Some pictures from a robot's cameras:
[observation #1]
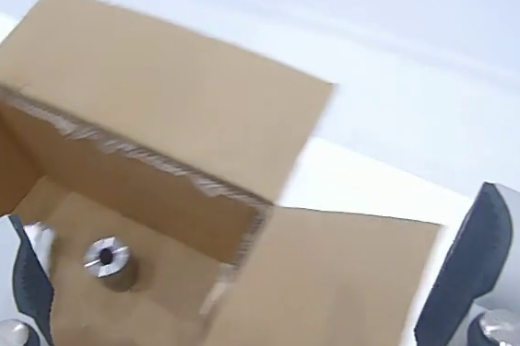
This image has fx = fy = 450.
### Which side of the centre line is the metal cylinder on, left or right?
left

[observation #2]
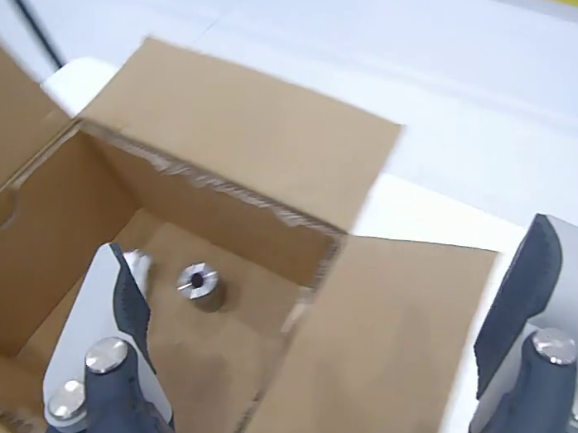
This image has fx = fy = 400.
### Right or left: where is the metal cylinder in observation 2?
left

